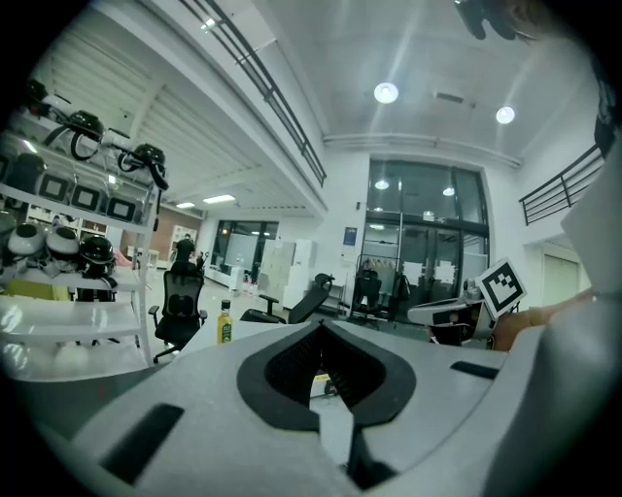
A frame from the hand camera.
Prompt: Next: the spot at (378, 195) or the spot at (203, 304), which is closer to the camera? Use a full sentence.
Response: In the comparison between the spot at (378, 195) and the spot at (203, 304), the closer to the camera is the spot at (203, 304).

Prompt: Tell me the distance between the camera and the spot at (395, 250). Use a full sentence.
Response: The spot at (395, 250) appears at a camera distance of 11.0 ft.

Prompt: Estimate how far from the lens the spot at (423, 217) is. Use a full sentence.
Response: The spot at (423, 217) is at a depth of 10.7 ft.

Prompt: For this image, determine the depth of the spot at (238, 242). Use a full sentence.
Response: From the lens, the spot at (238, 242) is about 16.3 ft away.

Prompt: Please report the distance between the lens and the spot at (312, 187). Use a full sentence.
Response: The spot at (312, 187) is at a depth of 9.4 ft.

